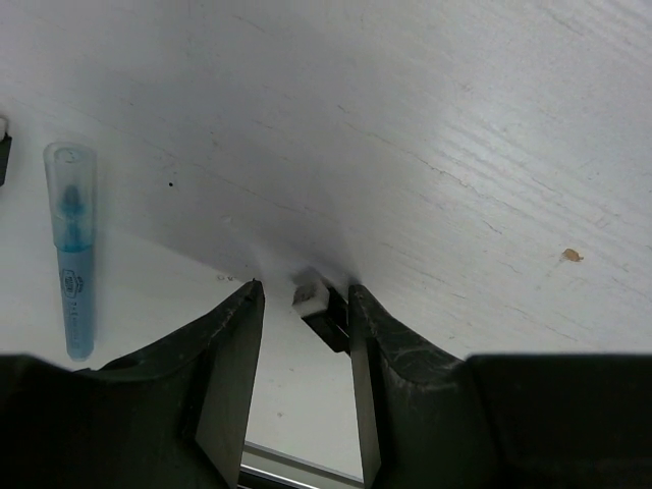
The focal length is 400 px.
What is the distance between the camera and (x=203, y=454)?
0.077 metres

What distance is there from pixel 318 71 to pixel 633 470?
9.6 cm

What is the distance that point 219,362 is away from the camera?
88 mm

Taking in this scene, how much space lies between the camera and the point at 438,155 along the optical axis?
11.0 centimetres

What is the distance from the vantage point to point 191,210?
5.28 inches

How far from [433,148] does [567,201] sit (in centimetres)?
4.3

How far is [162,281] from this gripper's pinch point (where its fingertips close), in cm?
5.8

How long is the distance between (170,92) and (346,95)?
4.8 centimetres

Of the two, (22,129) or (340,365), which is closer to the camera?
(22,129)

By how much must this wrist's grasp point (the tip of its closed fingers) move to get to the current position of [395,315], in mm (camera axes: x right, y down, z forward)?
(35, 9, 6)

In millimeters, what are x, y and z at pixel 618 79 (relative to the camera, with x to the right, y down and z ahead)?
(70, -39, 93)

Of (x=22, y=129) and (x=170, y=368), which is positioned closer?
(x=170, y=368)

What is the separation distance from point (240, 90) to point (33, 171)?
0.080 metres

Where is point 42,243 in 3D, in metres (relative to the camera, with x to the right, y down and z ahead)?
(-0.107, -0.002, 0.154)

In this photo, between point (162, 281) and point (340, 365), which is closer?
point (162, 281)

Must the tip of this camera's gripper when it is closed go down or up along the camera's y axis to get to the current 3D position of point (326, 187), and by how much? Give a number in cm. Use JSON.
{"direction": "up", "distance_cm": 3.5}

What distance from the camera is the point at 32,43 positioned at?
0.342 feet

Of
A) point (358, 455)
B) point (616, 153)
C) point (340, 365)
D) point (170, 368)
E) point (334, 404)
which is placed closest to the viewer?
point (170, 368)

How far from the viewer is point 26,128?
121 millimetres

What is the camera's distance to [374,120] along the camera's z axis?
10.6 centimetres

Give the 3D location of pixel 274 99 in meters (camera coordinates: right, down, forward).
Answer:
(-0.012, -0.040, 0.106)

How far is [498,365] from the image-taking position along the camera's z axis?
33 mm

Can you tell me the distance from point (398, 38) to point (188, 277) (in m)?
0.112

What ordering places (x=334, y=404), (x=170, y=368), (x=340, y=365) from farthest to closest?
(x=334, y=404), (x=340, y=365), (x=170, y=368)

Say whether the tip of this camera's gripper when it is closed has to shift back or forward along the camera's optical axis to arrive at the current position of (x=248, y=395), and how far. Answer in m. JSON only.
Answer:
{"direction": "back", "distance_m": 0.027}

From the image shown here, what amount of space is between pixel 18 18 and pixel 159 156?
4.6 centimetres

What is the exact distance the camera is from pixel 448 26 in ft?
0.296
